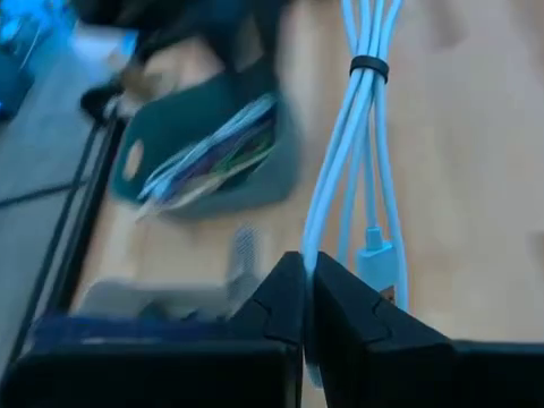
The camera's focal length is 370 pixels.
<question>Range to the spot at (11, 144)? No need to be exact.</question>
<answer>290 cm</answer>
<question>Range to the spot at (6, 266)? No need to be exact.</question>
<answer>211 cm</answer>
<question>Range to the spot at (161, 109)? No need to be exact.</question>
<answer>45 cm</answer>
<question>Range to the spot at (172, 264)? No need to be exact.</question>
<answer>42 cm</answer>
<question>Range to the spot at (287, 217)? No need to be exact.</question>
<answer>38 cm</answer>
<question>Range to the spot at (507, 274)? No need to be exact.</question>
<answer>27 cm</answer>
